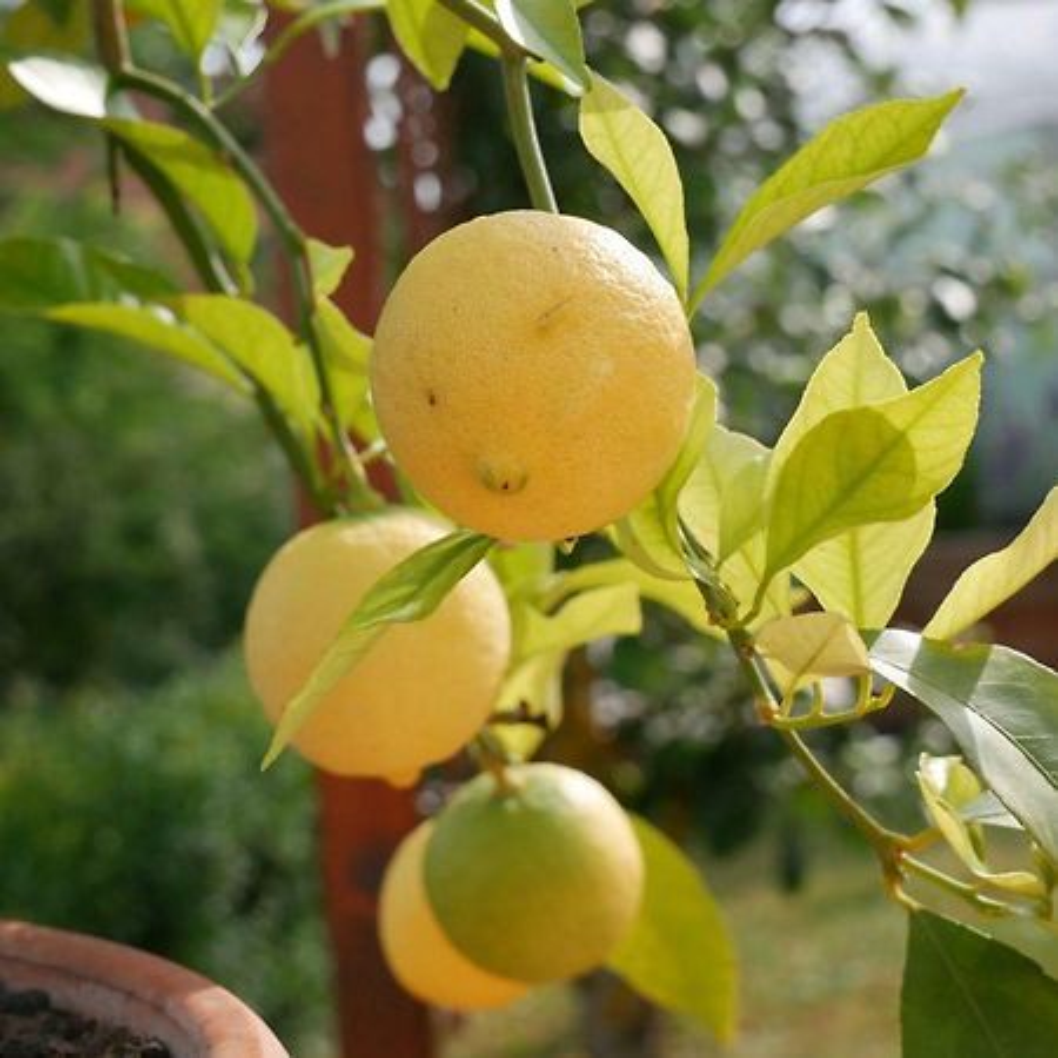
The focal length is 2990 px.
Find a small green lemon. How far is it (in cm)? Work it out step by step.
Location: (534, 873)
Endpoints: (450, 805), (619, 939)
Apparent size = sqrt((619 - 450)^2 + (939 - 805)^2) = 216 px
Physical size: about 5.4 cm
Distance from the camera = focal length * physical size / apparent size = 2990 * 5.4 / 216 = 74.8 cm
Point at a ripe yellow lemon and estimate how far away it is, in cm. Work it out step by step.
Location: (532, 375)
Endpoints: (485, 217), (579, 532)
Apparent size = sqrt((579 - 485)^2 + (532 - 217)^2) = 329 px
Physical size: about 6.3 cm
Distance from the camera = focal length * physical size / apparent size = 2990 * 6.3 / 329 = 57.3 cm
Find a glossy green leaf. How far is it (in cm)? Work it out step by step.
Location: (831, 172)
Endpoints: (692, 297), (962, 92)
Apparent size = sqrt((962 - 692)^2 + (297 - 92)^2) = 339 px
Physical size: about 6.9 cm
Distance from the camera = focal length * physical size / apparent size = 2990 * 6.9 / 339 = 60.9 cm
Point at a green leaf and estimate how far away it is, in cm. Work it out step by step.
Location: (866, 548)
Endpoints: (856, 316), (868, 626)
Apparent size = sqrt((868 - 856)^2 + (626 - 316)^2) = 310 px
Physical size: about 6.4 cm
Distance from the camera = focal length * physical size / apparent size = 2990 * 6.4 / 310 = 61.7 cm
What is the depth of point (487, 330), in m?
0.568
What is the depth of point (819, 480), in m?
0.588
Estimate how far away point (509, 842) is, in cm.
74.5
